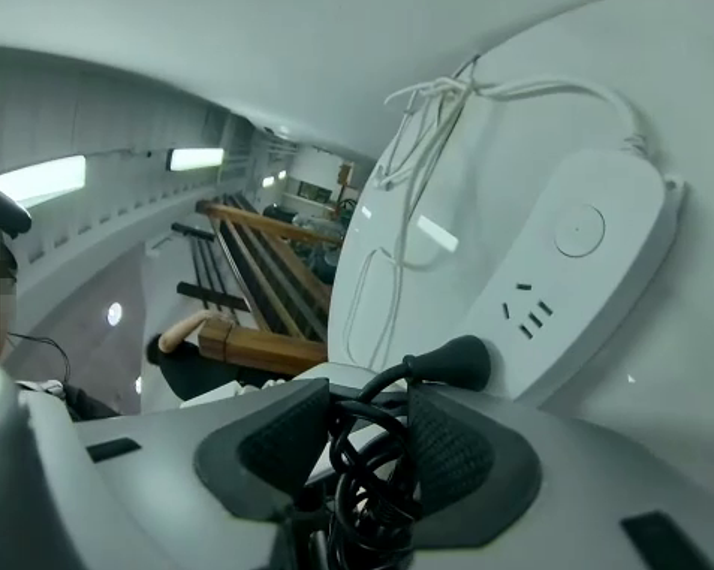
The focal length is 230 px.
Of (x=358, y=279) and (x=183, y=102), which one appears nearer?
(x=358, y=279)

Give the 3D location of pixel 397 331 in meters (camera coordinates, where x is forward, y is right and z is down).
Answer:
(0.247, 0.045, 0.052)

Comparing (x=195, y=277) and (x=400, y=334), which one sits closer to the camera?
(x=400, y=334)

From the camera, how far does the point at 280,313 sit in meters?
1.516

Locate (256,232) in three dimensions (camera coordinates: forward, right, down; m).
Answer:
(2.700, -1.278, -0.656)

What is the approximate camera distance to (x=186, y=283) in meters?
3.210

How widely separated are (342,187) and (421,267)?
4098 millimetres

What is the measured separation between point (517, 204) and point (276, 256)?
2.435 metres

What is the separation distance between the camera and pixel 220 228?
2.363m

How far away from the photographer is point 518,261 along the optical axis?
3.44 inches

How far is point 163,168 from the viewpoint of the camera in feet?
6.181

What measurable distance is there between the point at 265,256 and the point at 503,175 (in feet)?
7.665

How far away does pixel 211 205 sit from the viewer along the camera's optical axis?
2.587 meters

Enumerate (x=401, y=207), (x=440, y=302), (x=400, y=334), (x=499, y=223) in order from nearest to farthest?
(x=499, y=223)
(x=440, y=302)
(x=400, y=334)
(x=401, y=207)

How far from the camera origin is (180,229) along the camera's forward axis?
3846 mm

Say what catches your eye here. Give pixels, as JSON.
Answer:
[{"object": "plug", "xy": [464, 364]}]

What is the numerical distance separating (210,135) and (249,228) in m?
1.457

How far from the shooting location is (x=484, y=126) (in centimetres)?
16.1
